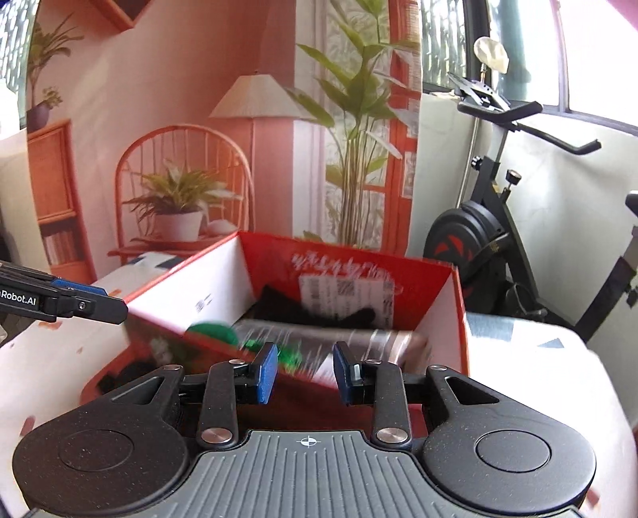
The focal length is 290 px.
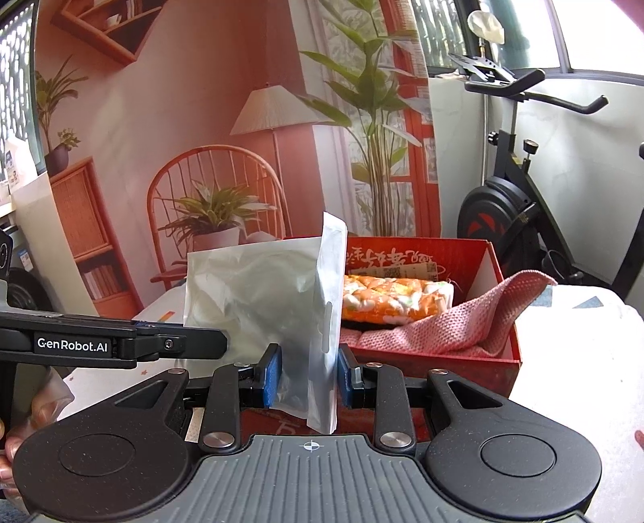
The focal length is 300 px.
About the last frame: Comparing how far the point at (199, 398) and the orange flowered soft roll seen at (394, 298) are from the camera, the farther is the orange flowered soft roll seen at (394, 298).
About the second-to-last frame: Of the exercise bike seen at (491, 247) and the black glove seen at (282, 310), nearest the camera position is the black glove.
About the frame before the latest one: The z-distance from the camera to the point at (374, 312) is 41.3 centimeters.
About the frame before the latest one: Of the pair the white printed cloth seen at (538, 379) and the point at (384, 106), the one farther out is the point at (384, 106).
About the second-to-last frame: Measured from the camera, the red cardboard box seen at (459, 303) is 27.7 centimeters away.
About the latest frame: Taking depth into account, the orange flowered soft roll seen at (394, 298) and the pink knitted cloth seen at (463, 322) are 9.2 centimeters apart.
